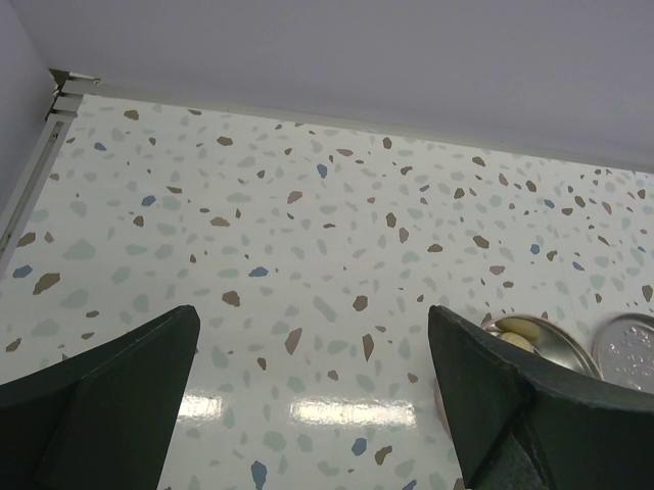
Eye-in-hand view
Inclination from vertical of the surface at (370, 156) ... 90°
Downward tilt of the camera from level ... 61°
